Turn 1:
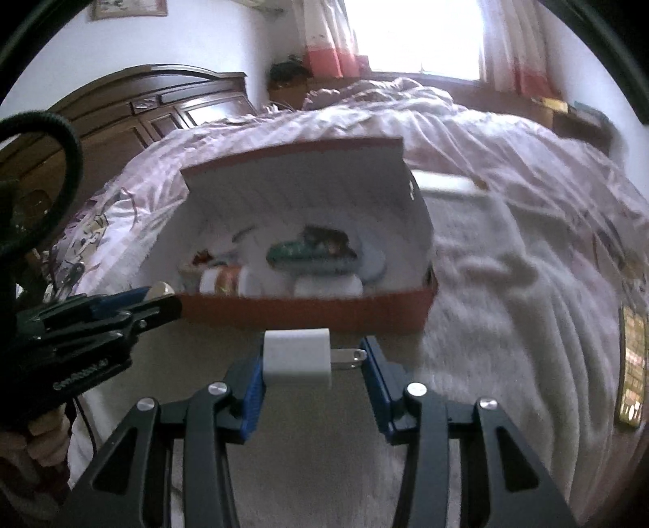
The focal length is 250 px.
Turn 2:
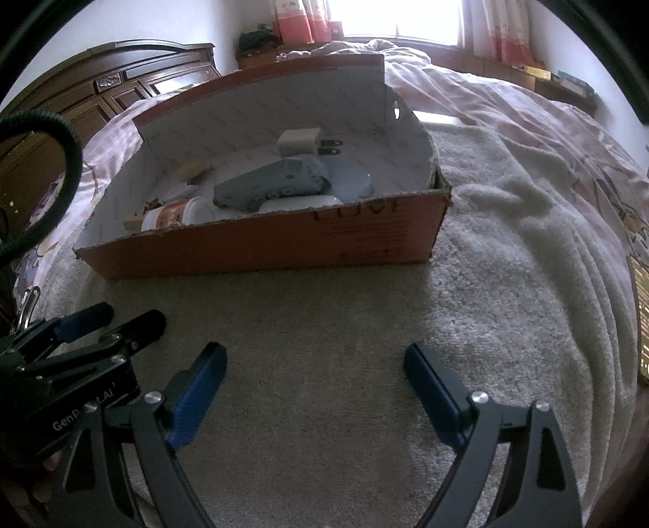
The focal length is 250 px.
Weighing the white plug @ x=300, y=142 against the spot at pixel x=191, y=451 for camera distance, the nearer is the spot at pixel x=191, y=451.
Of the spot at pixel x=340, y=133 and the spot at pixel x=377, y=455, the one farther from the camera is the spot at pixel x=340, y=133.
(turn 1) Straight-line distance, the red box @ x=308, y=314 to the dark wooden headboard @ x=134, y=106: 1356 mm.
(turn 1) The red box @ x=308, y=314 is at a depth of 176 mm.
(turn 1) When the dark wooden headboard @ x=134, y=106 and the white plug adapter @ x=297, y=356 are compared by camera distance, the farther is the dark wooden headboard.
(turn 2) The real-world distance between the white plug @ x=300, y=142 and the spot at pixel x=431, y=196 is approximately 103 mm.
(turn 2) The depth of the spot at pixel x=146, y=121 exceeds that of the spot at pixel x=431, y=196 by 93 mm.
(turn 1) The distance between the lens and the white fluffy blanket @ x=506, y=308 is 168 mm.
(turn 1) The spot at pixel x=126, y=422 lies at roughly 51 mm from the camera.
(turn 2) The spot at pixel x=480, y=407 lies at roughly 59 mm from the camera.
